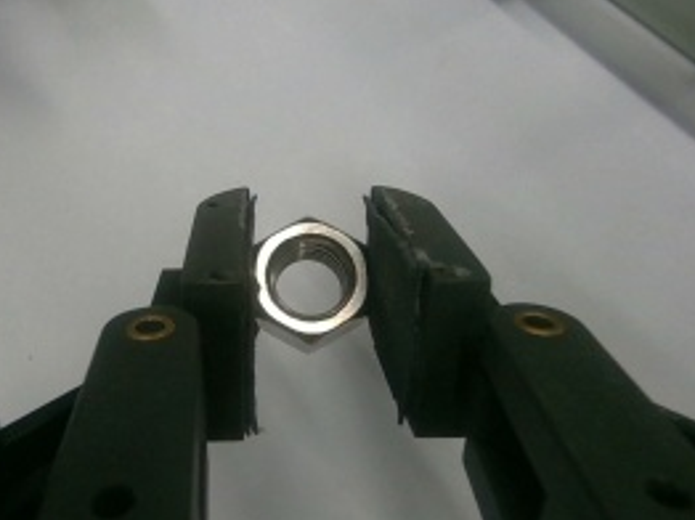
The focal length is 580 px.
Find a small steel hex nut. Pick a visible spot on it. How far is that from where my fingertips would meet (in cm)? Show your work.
Where the fingertips would meet: at (315, 288), depth ~ 11.2 cm
Small steel hex nut: at (306, 242), depth ~ 9.7 cm
Forward = object depth - fingertip depth = 9.7 - 11.2 = -1.5 cm
Right of the fingertips ~ -0.3 cm
Down from the fingertips ~ -0.8 cm
Distance = sqrt(forward**2 + right**2 + down**2) = sqrt((-1.5)**2 + (-0.3)**2 + (-0.8)**2) = 1.7 cm
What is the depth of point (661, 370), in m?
0.12
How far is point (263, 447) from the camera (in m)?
0.13
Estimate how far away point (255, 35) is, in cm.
17.0
